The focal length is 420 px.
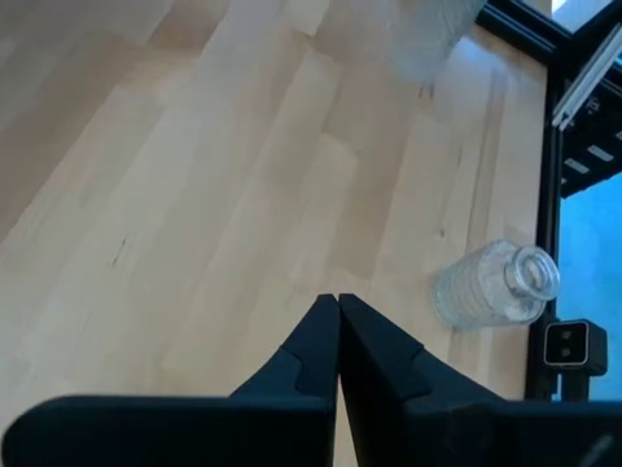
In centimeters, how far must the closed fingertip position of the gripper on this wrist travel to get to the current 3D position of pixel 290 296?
25.1

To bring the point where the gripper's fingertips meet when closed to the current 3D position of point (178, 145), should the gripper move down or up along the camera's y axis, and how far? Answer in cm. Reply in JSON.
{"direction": "up", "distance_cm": 9.7}

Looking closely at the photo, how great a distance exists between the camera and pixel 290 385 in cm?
6.0

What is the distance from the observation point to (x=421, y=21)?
0.556 metres

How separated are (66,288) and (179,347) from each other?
0.300 ft

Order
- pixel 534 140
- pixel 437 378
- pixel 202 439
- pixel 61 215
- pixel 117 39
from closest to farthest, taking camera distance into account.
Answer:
1. pixel 202 439
2. pixel 437 378
3. pixel 61 215
4. pixel 117 39
5. pixel 534 140

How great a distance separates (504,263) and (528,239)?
0.172 meters

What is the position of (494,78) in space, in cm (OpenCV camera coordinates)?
(24.5, -20.8, 57.1)

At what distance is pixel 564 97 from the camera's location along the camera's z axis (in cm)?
58.5

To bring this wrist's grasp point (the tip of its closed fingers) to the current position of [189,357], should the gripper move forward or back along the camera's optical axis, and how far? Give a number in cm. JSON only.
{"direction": "forward", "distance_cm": 20.0}

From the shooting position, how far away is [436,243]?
0.436 m

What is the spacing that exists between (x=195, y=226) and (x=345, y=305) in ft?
0.887

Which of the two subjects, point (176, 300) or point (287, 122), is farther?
point (287, 122)

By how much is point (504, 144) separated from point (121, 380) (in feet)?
1.627

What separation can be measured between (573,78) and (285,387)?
70.9cm

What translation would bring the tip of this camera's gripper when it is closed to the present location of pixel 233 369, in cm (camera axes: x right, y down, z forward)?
(-6.5, 8.4, 20.9)

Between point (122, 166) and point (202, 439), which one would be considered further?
point (122, 166)

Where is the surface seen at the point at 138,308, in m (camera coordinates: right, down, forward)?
(-0.130, 0.056, 0.308)

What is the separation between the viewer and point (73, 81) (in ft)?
1.150

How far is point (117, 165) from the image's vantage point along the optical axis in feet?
1.115

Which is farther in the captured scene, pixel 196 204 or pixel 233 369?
pixel 196 204

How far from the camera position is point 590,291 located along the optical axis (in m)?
1.685

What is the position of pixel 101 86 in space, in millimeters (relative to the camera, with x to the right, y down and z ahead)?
(-183, -129, 359)

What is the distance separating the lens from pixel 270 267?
1.178 feet

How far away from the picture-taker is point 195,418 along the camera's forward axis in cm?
3.4

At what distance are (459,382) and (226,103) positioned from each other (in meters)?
0.381

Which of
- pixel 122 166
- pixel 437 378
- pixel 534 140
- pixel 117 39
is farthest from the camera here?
pixel 534 140
